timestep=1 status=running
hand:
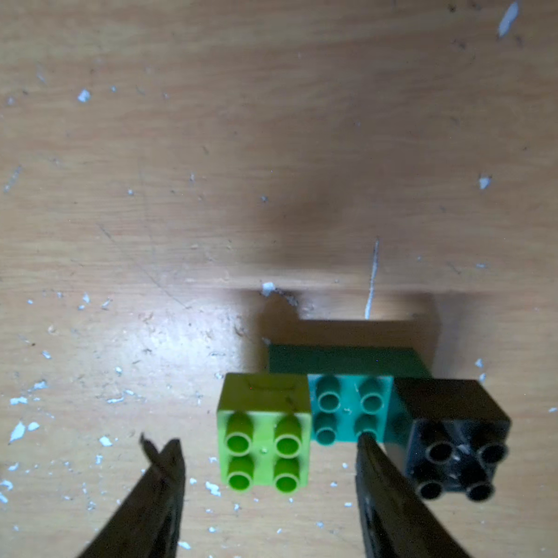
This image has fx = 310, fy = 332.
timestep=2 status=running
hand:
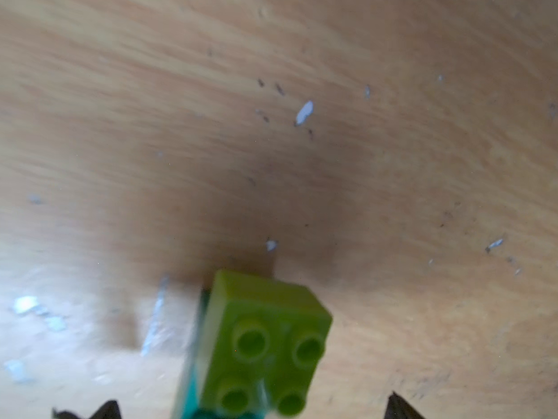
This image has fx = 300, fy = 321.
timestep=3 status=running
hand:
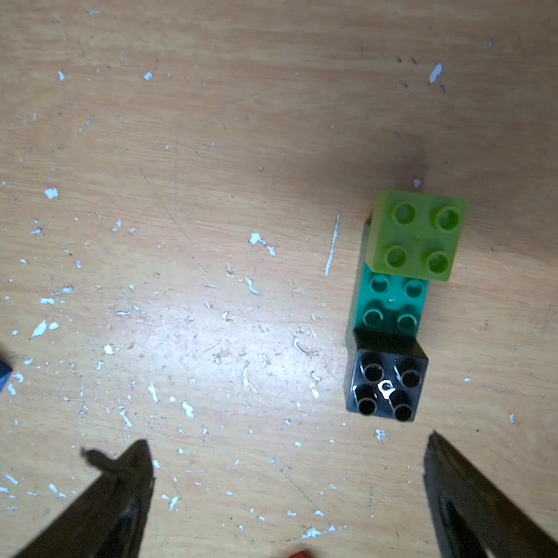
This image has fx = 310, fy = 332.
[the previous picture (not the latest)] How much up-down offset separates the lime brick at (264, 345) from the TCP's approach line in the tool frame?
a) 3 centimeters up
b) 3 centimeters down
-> a) 3 centimeters up
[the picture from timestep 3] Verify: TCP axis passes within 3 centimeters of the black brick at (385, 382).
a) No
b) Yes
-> a) No
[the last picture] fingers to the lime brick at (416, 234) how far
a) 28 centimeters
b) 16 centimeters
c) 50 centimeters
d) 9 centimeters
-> d) 9 centimeters
